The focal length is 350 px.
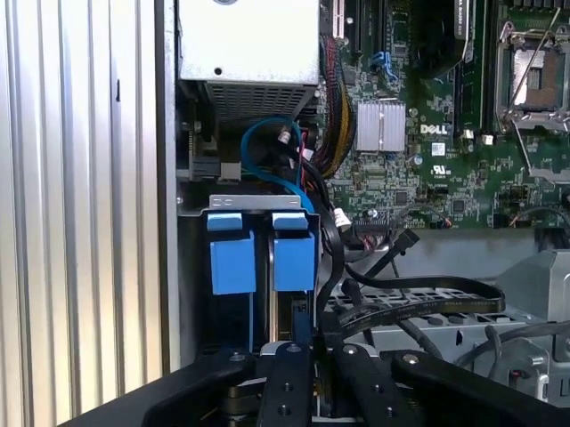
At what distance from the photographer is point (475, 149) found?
12.87 inches

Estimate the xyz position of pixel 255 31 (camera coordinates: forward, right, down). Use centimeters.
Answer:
(15.5, -1.3, -8.2)

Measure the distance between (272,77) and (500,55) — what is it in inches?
10.90

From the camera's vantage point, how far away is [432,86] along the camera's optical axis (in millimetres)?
316

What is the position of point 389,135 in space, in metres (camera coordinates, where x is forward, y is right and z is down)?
(0.304, 0.090, -0.071)

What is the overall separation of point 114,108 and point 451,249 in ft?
1.115

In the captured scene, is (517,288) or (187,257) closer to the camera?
(187,257)

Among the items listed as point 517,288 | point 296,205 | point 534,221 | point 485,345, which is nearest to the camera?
point 296,205

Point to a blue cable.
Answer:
(244, 151)

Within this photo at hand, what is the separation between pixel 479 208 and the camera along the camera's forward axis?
33.3 cm

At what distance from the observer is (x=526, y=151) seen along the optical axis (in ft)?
1.096

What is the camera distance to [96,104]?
0.303m

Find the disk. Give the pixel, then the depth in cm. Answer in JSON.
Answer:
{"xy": [294, 258], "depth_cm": 17.3}

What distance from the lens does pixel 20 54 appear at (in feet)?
0.958

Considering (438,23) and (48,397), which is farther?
(48,397)

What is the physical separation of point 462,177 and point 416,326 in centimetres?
16.4

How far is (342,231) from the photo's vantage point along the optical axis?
0.313 m

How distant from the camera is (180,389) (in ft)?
0.304

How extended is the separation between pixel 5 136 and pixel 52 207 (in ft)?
0.229
